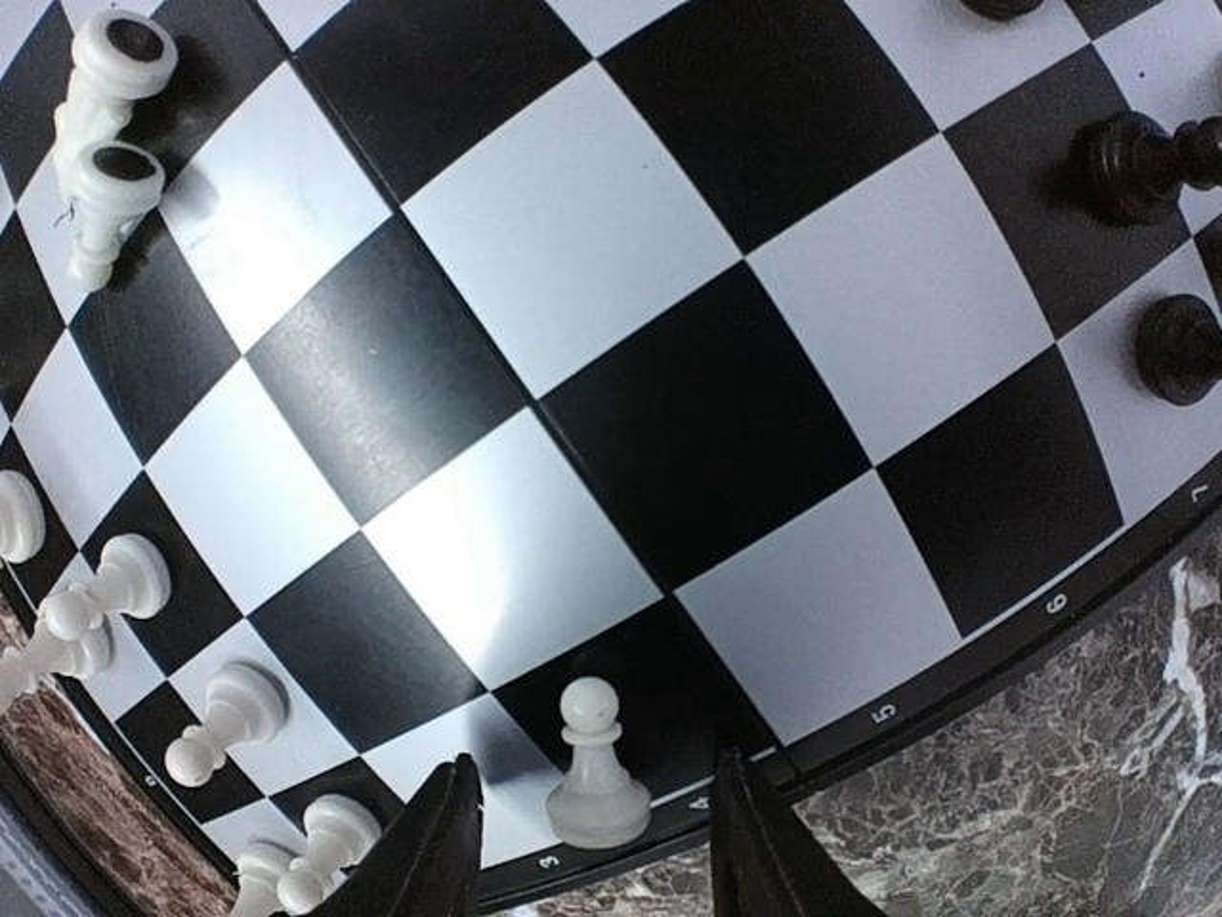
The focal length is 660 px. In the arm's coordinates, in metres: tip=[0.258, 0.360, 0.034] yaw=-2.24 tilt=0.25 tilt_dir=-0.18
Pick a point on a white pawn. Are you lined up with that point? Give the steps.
White pawn: pixel (596, 772)
Going straight down, the gripper lands at: (595, 792)
Offset right in the picture ≈ 0.001 m
Offset up in the picture ≈ 0.006 m
Picture right, in the arm's axes = (cos(yaw), sin(yaw)) = (cos(-2.24), sin(-2.24)) = (-0.620, -0.784)
Picture up, in the arm's axes = (-sin(yaw), cos(yaw)) = (0.784, -0.620)
Move = offset right * picture right + offset up * picture up = 0.001 * (-0.620, -0.784) + 0.006 * (0.784, -0.620) = (0.004, -0.005) m
New position = tip + move = (0.258, 0.360) + (0.004, -0.005) = (0.262, 0.355) m
Distance to move = sqrt(0.004^2 + (-0.005)^2) = 0.006 m
Lined up (within 0.02 m)? 0.006 < 0.02, so yes
